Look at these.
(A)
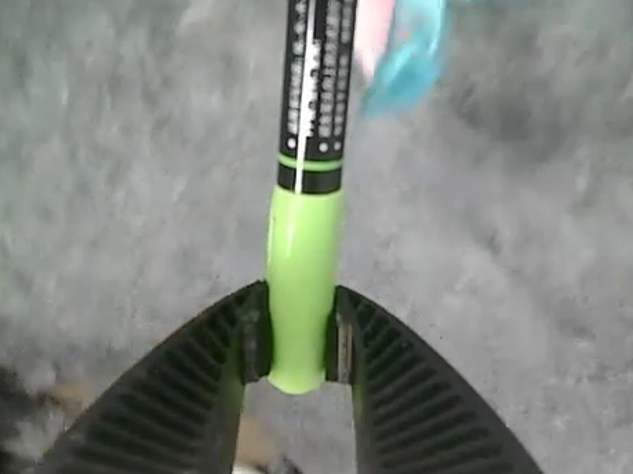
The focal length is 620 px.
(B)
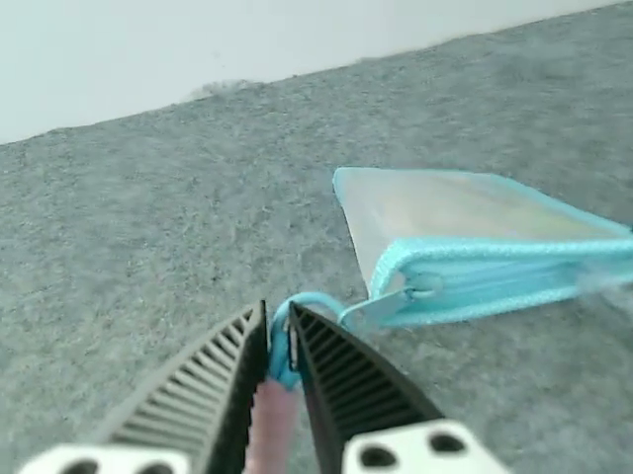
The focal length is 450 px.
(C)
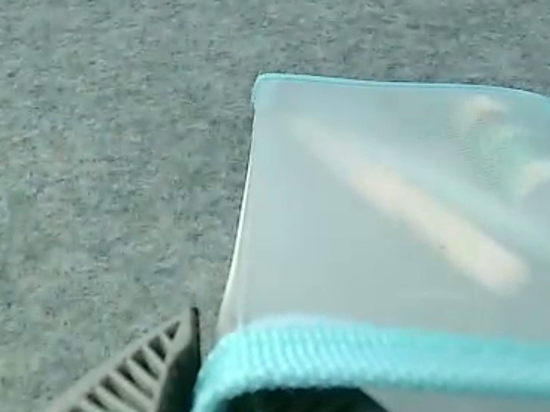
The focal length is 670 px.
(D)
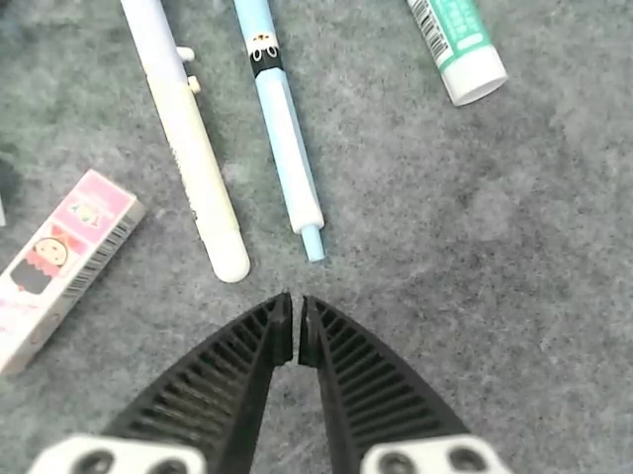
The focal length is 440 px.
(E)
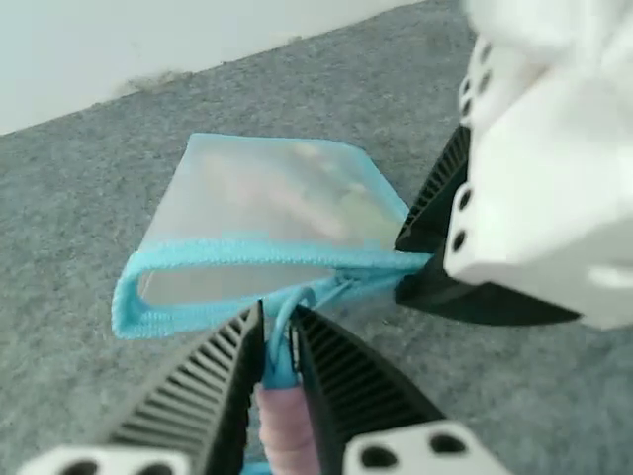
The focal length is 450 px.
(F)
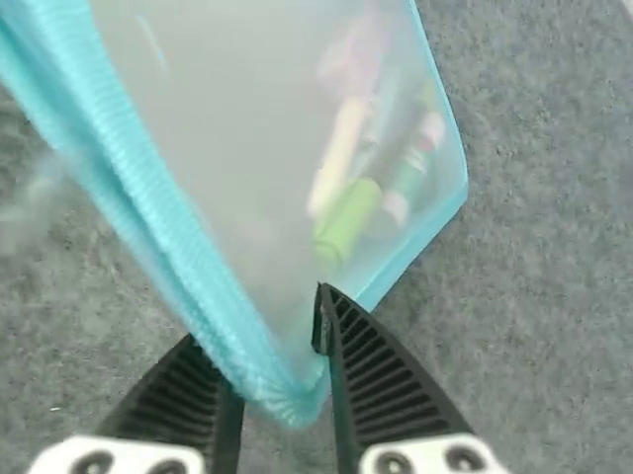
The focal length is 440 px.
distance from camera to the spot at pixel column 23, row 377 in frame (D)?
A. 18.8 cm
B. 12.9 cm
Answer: B
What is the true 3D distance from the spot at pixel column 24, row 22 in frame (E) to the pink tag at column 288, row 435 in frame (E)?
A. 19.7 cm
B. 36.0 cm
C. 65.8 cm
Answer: B
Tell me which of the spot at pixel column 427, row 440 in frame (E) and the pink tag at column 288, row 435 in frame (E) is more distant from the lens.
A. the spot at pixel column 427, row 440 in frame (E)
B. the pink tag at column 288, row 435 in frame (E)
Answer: B
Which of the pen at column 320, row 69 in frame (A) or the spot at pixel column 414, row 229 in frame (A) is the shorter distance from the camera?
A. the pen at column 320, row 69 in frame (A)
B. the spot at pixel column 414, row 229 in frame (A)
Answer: A
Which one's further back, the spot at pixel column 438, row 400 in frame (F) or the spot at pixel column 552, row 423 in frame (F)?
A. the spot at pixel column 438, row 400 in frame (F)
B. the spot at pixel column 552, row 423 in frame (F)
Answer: B
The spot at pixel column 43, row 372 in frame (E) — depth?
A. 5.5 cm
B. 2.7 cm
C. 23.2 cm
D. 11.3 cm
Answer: C
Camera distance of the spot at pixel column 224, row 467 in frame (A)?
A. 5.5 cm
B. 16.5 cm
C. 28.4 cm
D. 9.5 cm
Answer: D
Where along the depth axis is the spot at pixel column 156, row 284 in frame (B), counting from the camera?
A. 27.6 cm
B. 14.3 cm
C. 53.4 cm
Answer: A
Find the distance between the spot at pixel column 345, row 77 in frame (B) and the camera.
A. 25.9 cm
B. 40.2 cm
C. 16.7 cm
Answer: B
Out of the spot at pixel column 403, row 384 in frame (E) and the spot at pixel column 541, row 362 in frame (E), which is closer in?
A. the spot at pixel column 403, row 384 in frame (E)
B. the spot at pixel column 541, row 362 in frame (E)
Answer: A
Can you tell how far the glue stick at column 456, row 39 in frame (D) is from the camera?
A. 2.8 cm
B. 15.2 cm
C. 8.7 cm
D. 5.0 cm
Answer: B
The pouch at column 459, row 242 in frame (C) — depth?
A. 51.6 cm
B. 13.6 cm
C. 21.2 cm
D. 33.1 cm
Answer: C
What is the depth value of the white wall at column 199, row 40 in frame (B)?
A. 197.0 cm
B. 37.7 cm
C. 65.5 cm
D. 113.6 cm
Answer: B
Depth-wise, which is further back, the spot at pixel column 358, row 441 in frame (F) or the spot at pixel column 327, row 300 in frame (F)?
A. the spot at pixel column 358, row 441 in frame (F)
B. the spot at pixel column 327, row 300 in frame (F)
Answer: B
